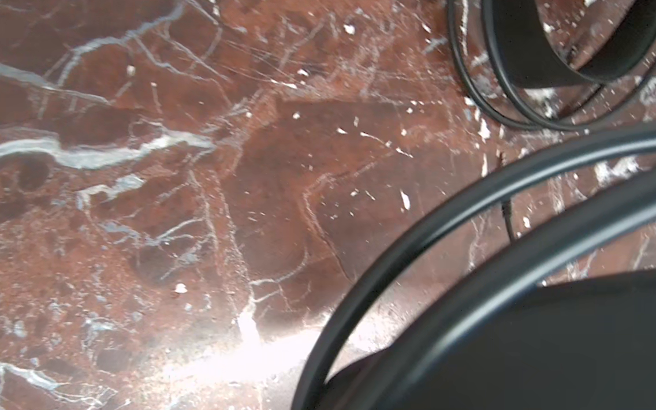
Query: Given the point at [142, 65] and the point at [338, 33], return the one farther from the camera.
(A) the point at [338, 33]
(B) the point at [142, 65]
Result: (A) the point at [338, 33]
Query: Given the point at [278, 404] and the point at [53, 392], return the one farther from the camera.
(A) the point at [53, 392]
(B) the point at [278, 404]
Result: (B) the point at [278, 404]
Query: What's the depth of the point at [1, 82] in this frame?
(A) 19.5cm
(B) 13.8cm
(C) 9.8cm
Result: (A) 19.5cm
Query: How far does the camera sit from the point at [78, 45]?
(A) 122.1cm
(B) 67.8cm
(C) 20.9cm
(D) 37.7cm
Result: (C) 20.9cm
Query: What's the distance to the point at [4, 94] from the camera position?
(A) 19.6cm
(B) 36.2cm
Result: (A) 19.6cm
